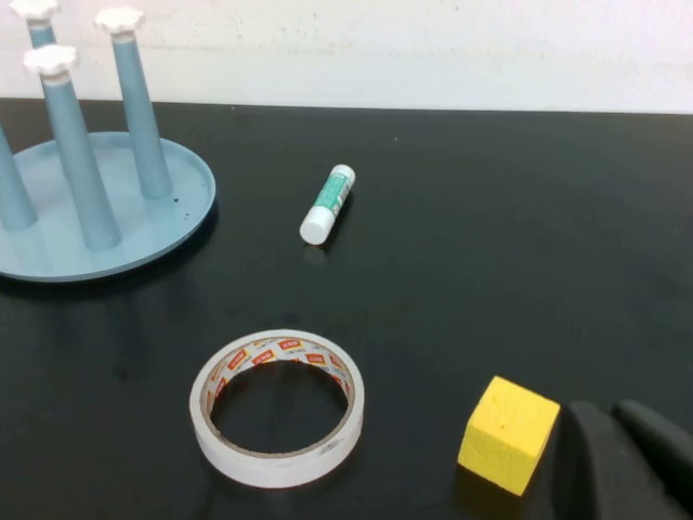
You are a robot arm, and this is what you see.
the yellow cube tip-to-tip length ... 2 inches
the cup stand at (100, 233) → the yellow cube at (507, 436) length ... 12 inches
